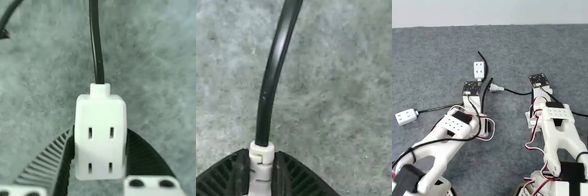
1. Judge whether the surface at 326,18 lies more than 200 mm away from the camera. (Y/N)
N
2. distance camera the surface at 262,17
Measure in millimetres. A rough figure will do. Just the number.
120
3. Determine whether the surface at 326,115 is located at a distance greater than 200 mm from the camera. (Y/N)
N
4. How far from the camera would you say the surface at 360,115 is? Measure in millimetres. A rough figure will do. Just the number.
131
5. From this vantage point, how far off is the surface at 319,97? Measure in millimetres. A rough figure will do. Just the number.
128
6. please estimate depth for the surface at 272,120
Measure in millimetres. A rough figure will do. Just the number.
129
7. What depth does the camera see the surface at 374,188 at? Measure in millimetres. A rough figure will do. Just the number.
139
